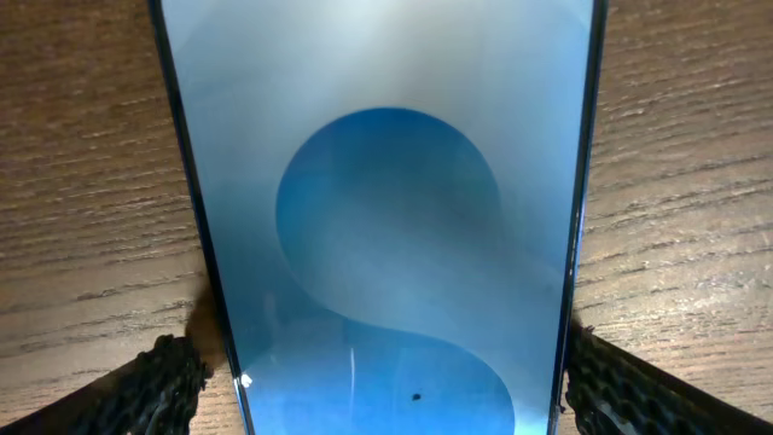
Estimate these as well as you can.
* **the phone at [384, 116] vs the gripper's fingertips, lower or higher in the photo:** higher
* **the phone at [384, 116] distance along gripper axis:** 0.5 cm
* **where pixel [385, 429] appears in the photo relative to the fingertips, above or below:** below
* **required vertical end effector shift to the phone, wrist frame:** up 5.7 cm
